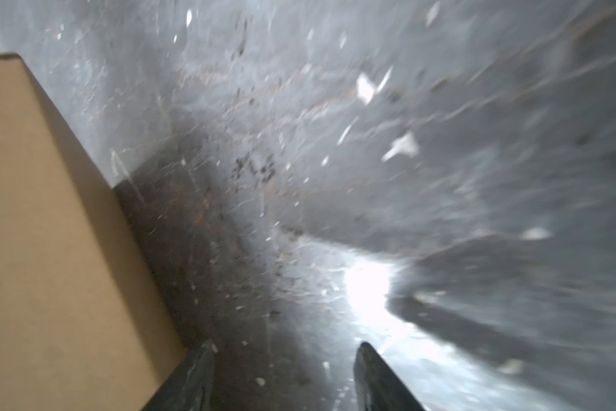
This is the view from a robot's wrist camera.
Input: Measure the sideways offset of the cardboard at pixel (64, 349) from the jaws. I need it in metres. Number only. Count right as positive.
Output: -0.096
Input: distance camera the cardboard
I need it in metres. Number only.
Output: 0.106
